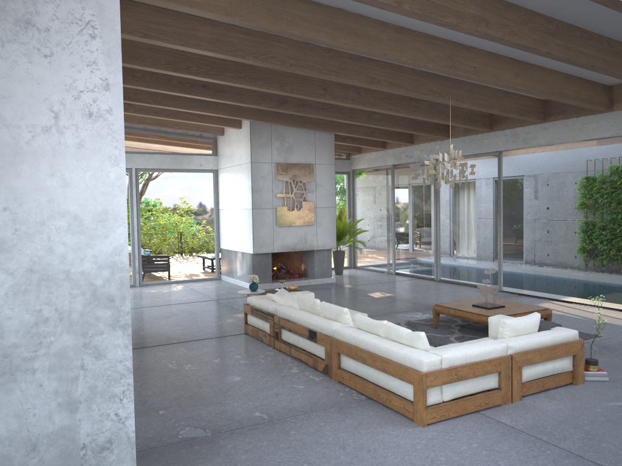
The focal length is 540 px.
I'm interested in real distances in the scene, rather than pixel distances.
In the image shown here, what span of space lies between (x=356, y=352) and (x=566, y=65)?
5271 mm

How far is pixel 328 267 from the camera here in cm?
1233

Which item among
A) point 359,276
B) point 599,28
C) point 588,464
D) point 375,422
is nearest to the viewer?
point 588,464

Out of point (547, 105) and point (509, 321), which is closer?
point (509, 321)

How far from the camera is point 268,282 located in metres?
11.6

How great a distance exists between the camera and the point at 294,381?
17.5 feet

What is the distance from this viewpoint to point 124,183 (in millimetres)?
2205

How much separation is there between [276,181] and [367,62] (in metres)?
4.41

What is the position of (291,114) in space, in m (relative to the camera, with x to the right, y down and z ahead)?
(-0.39, -2.40, 10.94)

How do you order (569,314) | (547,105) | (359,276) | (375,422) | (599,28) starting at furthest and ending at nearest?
(359,276)
(547,105)
(569,314)
(599,28)
(375,422)

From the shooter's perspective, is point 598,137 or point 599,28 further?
point 598,137

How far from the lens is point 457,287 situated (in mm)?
11125

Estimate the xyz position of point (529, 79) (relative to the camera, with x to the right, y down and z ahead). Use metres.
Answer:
(3.02, -2.12, 7.46)

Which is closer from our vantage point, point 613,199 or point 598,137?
point 598,137

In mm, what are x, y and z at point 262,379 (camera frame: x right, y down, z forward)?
(-486, 1477, 5423)

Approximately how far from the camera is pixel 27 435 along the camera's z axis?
2063mm

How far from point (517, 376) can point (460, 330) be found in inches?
104

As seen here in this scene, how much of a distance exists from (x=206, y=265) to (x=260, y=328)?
6342 mm

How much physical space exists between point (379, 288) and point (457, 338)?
4391 mm

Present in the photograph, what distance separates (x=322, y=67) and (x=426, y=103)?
3.04 metres

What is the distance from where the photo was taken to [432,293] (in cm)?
1050

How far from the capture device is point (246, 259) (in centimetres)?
1168

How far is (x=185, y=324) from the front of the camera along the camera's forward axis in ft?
26.6
